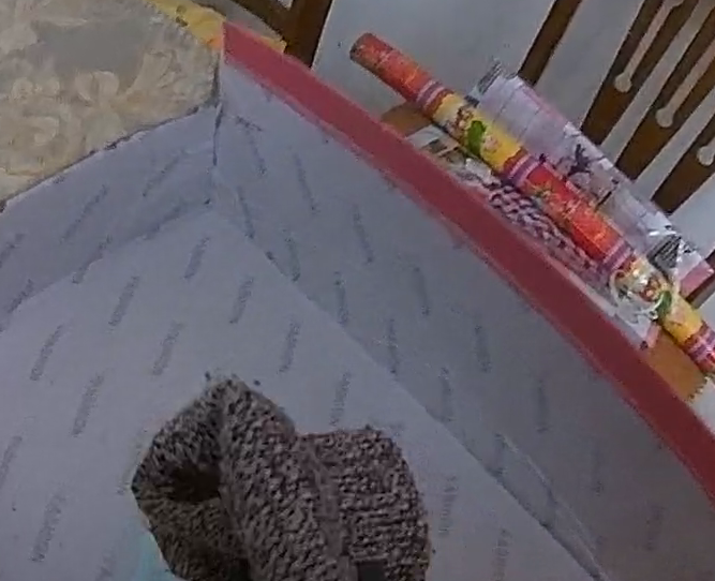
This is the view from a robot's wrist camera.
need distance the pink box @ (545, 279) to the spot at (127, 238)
Straight line: 16.1 centimeters.
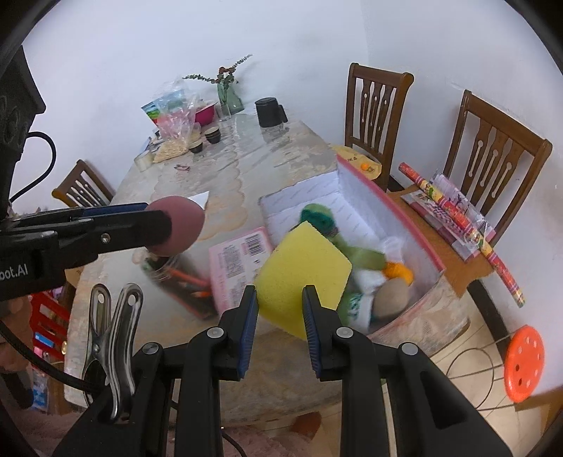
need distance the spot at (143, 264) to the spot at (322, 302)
Straight line: 21.0 centimeters.
